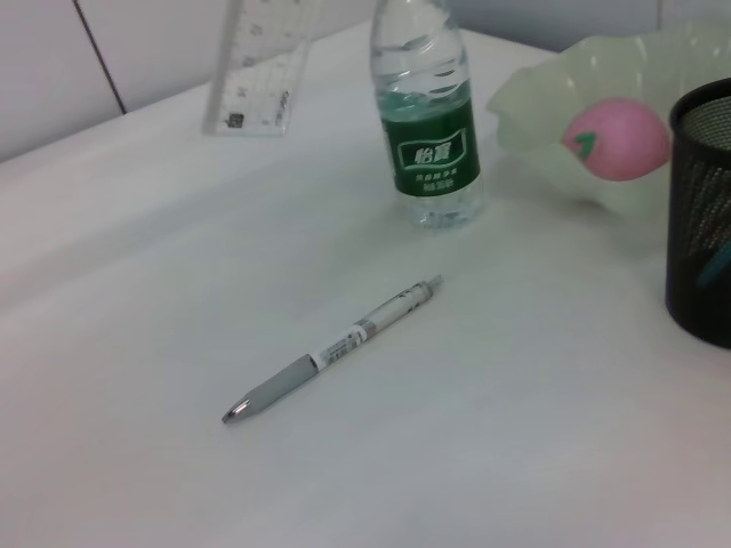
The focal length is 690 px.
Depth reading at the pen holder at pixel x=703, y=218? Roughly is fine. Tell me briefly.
30 cm.
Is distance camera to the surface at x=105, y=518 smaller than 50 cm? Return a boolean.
true
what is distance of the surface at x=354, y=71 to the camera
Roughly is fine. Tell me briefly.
Its depth is about 77 cm.
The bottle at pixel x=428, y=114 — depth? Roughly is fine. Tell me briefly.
Close to 42 cm.
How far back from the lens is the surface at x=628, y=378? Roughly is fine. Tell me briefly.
Estimated at 33 cm.
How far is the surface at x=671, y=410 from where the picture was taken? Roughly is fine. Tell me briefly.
Estimated at 31 cm.
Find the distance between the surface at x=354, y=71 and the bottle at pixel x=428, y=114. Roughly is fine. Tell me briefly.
Estimated: 38 cm.
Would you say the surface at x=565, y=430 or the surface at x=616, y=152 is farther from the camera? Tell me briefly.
The surface at x=616, y=152, by depth.
